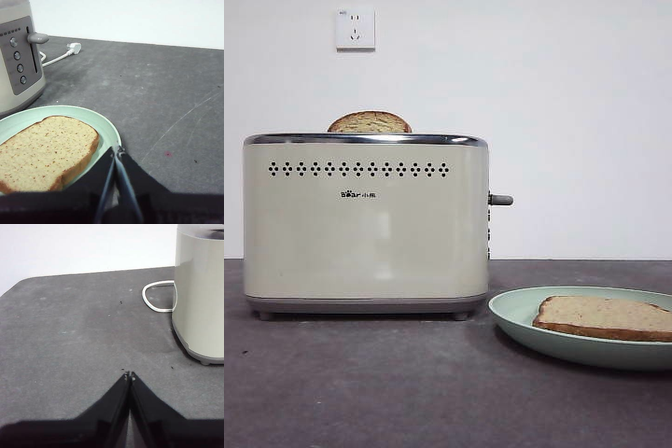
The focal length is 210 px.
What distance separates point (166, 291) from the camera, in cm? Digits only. 54.6
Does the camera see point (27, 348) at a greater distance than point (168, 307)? No
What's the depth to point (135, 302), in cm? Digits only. 51.3
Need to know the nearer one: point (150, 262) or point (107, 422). point (107, 422)
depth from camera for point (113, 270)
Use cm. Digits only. 74.7
